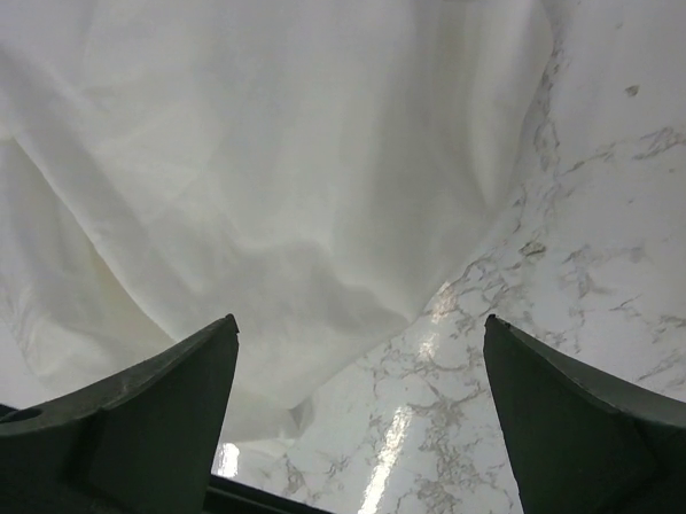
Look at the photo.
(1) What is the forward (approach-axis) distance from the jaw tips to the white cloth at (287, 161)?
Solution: About 7.6 centimeters along the axis.
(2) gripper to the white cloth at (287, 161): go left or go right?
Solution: Should be left.
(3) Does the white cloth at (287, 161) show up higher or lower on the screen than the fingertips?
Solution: The white cloth at (287, 161) is higher in the frame.
